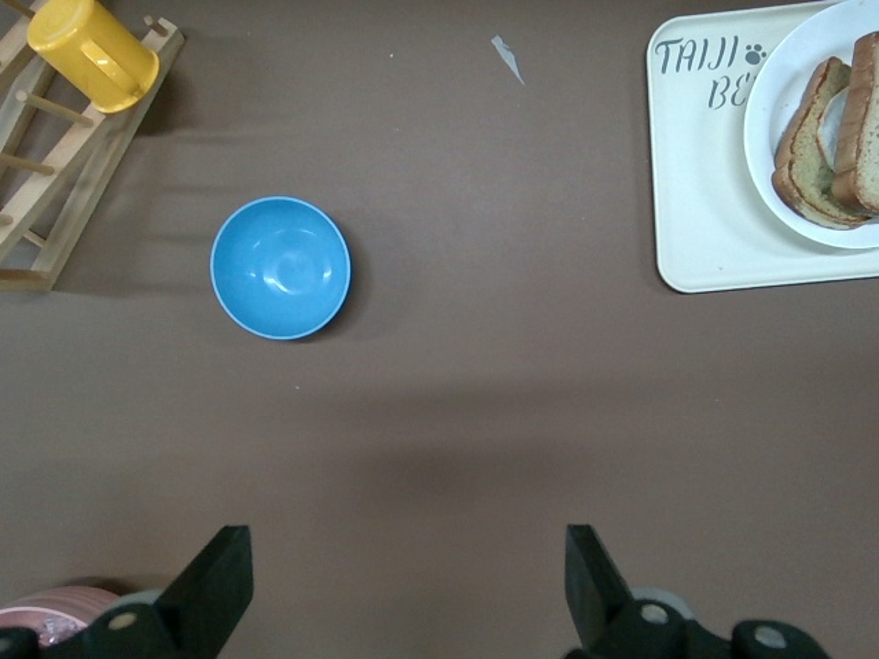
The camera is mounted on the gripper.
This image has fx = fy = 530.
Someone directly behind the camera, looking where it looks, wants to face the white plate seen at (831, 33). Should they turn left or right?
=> Right
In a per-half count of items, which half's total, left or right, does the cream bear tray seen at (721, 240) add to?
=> Right
